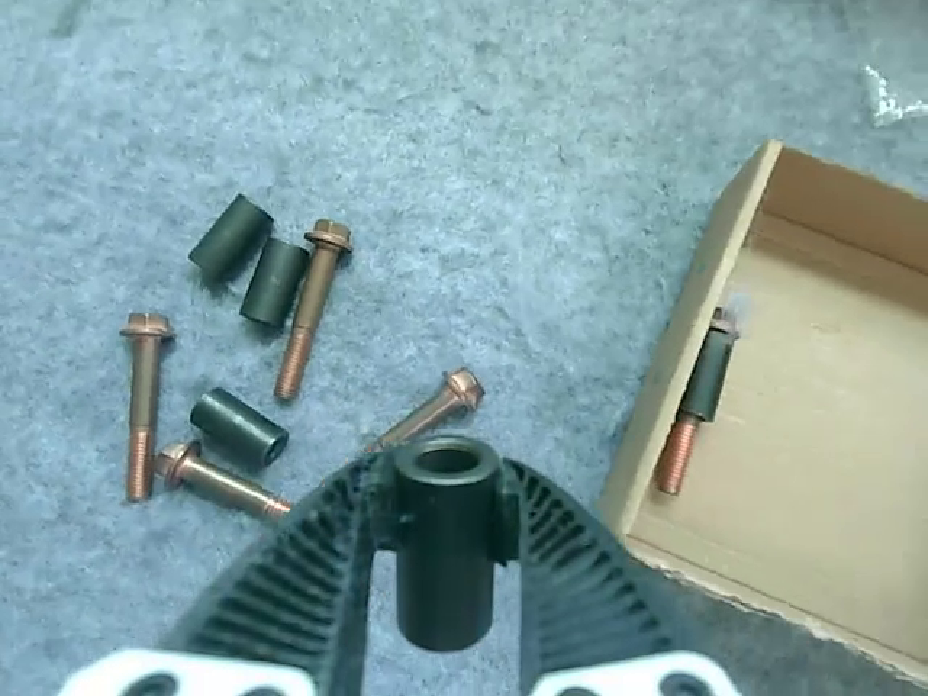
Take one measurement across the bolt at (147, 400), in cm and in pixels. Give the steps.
True size ≈ 7.3 cm
Edges: (147, 313), (147, 498)
Apparent size = 498 - 313 = 185 px
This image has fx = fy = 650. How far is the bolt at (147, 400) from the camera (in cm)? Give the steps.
Distance = focal length * true size / apparent size = 650 * 7.3 / 185 = 25.6 cm
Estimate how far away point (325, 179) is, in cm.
28.5
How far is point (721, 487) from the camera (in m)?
0.258
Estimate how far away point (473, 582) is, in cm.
11.1
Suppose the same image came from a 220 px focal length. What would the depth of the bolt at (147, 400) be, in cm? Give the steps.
Distance = focal length * true size / apparent size = 220 * 7.3 / 185 = 8.7 cm
